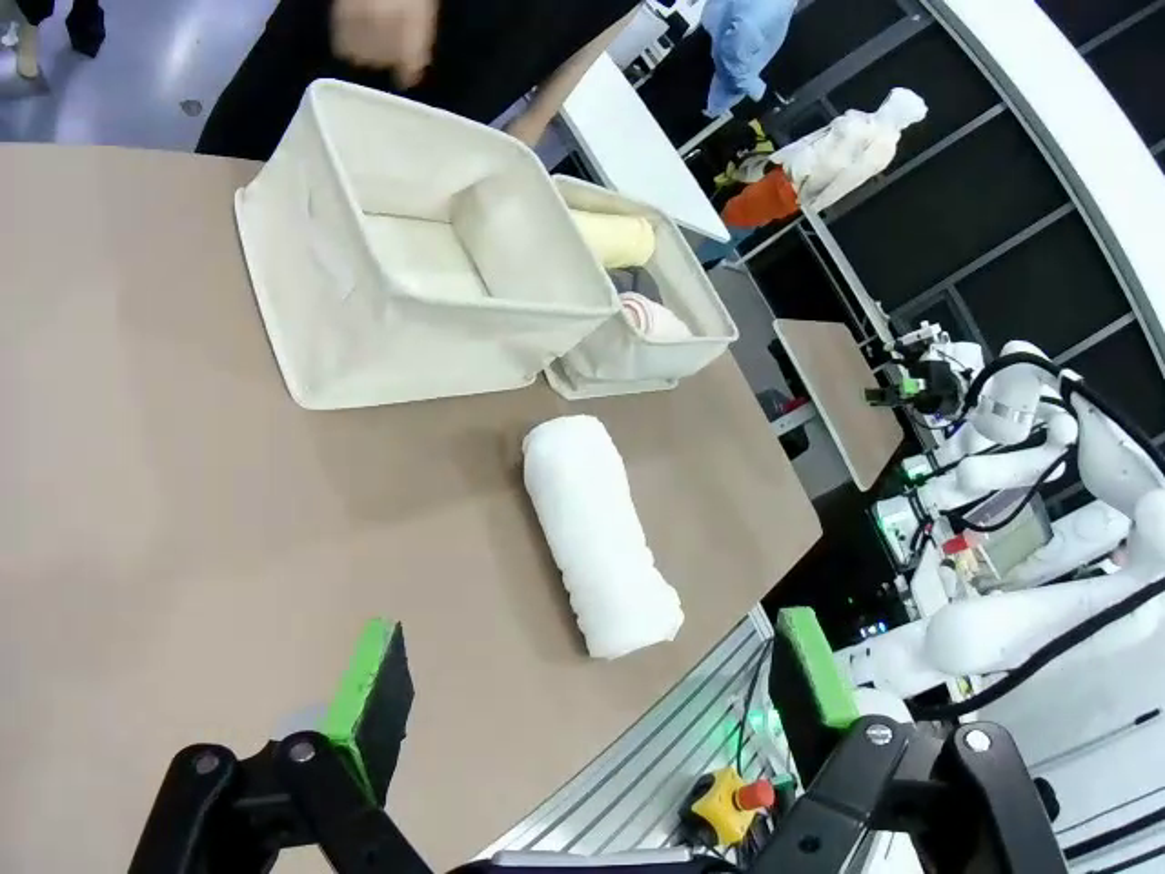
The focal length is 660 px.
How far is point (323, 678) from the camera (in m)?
0.364
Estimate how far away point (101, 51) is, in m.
1.313
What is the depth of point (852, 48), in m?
3.434
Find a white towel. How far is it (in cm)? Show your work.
Pixel: (599, 536)
Edge pixels: (555, 419), (642, 647)
Span in the image = √((642 − 555)² + (647 − 419)²) = 244 px
Actual span ≈ 20.2 cm
Distance from the camera = focal length × actual span ÷ span in the image = 660 × 20.2 ÷ 244 = 54.6 cm
